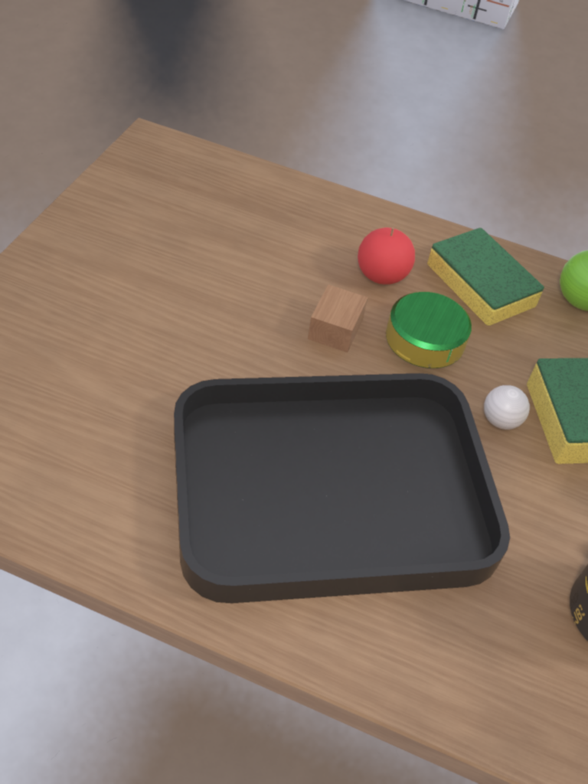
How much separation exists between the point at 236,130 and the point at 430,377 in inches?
67.80

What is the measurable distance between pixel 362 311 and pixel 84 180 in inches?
15.23

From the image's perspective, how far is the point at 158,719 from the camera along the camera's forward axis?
1.34 meters

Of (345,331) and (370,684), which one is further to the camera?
(345,331)

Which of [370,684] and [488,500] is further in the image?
[488,500]

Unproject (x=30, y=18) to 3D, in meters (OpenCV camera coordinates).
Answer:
(-0.809, -1.145, 2.662)

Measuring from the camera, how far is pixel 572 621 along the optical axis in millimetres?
723

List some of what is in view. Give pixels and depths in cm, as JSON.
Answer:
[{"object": "can", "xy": [428, 329], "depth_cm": 88.0}, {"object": "ball", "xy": [506, 407], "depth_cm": 82.0}]

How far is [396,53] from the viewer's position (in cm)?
275.1

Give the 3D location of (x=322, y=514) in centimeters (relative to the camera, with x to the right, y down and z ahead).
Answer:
(2.5, 10.8, 76.2)

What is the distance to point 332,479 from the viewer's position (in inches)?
31.01

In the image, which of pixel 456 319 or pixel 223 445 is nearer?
pixel 223 445

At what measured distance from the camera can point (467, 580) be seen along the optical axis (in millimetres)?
724

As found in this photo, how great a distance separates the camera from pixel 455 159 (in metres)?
2.40

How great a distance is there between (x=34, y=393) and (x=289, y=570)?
0.980 feet

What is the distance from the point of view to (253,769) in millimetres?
1310

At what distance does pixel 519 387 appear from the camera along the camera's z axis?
88.9cm

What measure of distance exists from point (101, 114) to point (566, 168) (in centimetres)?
129.7
